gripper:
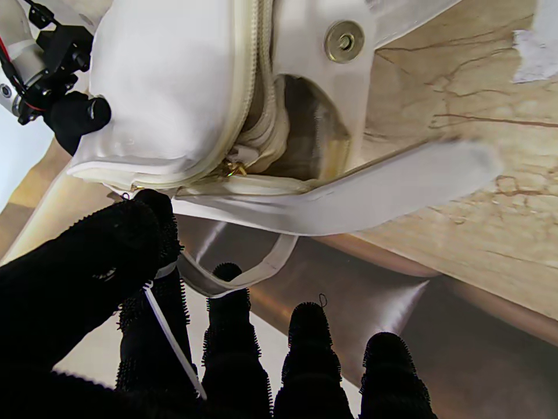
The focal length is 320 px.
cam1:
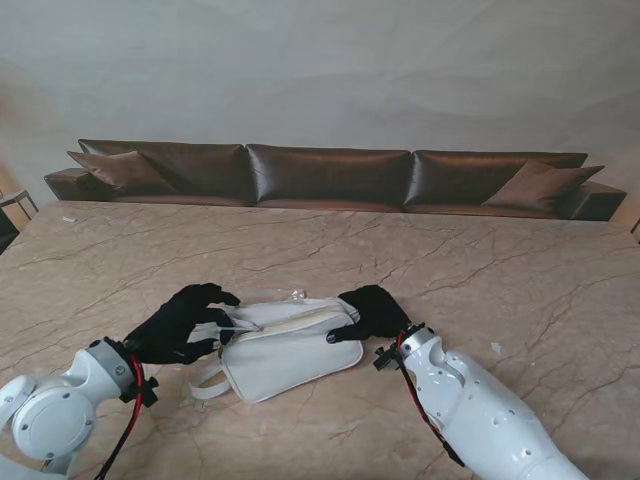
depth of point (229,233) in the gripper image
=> In camera coordinates, point (229,233) in the gripper image has a depth of 690 millimeters.
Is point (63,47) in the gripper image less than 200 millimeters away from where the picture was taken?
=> no
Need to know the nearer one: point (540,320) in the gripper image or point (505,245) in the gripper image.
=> Of point (540,320) in the gripper image and point (505,245) in the gripper image, the shallower in depth is point (505,245) in the gripper image.
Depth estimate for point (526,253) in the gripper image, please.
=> Measured from the camera, point (526,253) in the gripper image is 343 millimeters away.
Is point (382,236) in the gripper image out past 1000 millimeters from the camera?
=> no
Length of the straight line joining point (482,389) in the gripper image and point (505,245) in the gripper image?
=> In the real scene, point (482,389) in the gripper image and point (505,245) in the gripper image are separated by 232 millimeters, point to point.
